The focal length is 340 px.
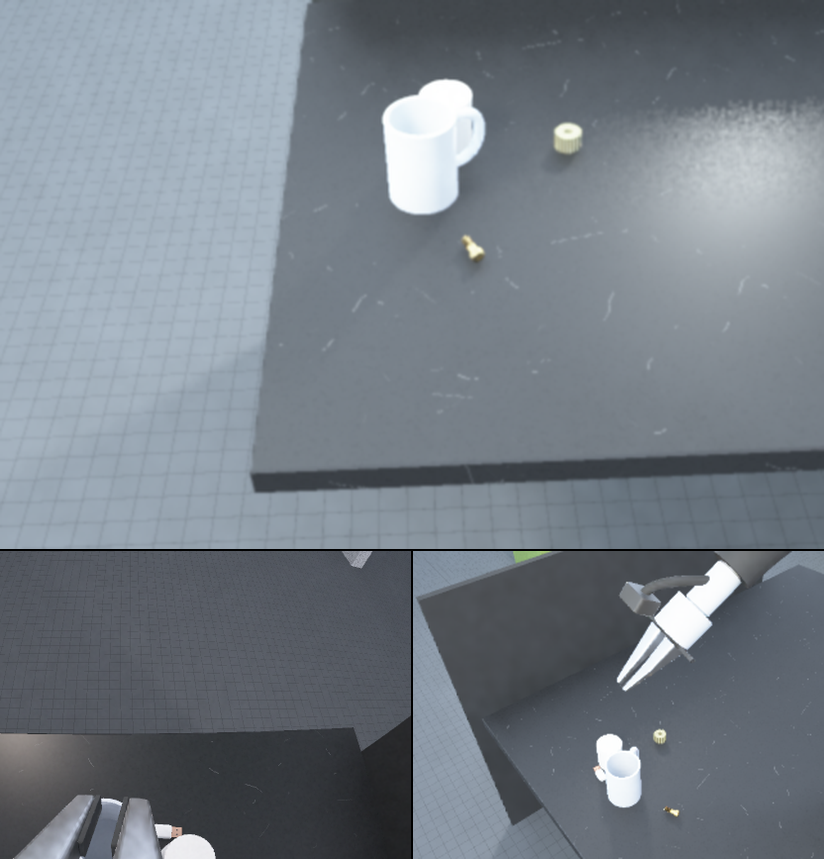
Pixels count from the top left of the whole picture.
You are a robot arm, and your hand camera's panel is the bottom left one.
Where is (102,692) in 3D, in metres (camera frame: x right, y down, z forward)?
(-0.366, -0.042, 1.175)

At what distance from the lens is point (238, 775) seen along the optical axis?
0.426 metres

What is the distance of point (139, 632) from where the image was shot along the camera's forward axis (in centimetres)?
135.3

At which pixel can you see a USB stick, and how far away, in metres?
[167, 831], 0.361 metres

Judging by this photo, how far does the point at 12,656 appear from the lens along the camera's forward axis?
1.153 meters

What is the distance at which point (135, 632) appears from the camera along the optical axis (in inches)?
53.07

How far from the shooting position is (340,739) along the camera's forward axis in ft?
1.622

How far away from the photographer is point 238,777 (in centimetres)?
42.4

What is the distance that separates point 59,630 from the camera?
1.264m

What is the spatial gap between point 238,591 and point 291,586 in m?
0.361

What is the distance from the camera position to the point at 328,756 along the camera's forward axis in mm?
474

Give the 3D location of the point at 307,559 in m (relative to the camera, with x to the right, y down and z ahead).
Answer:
(0.671, -0.931, 1.999)
